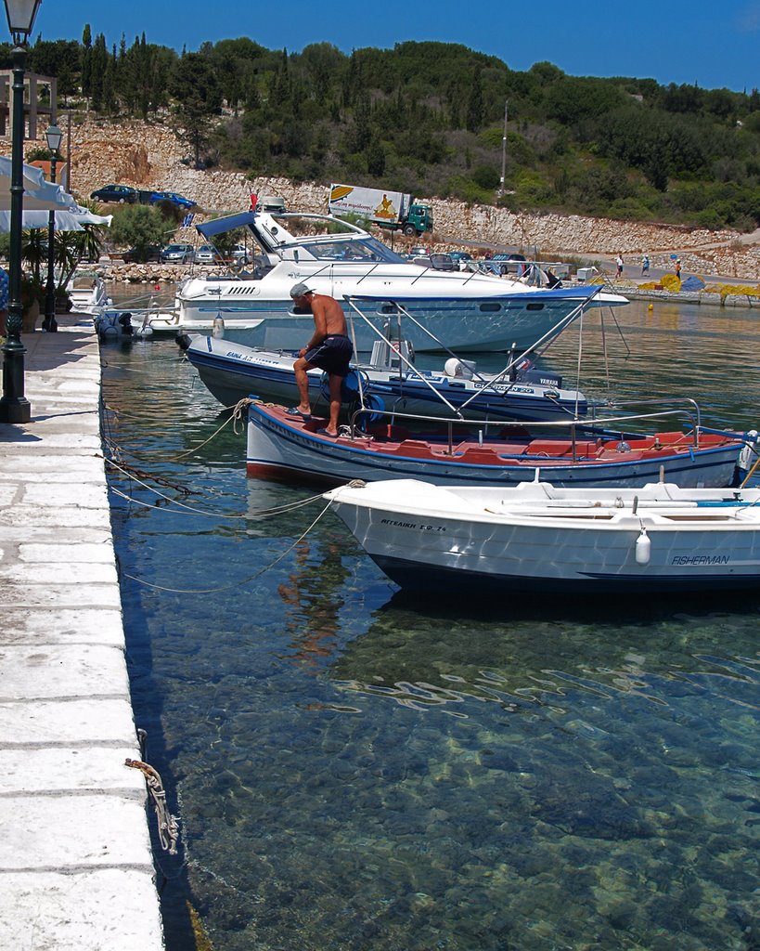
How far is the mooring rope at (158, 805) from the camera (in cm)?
364.6
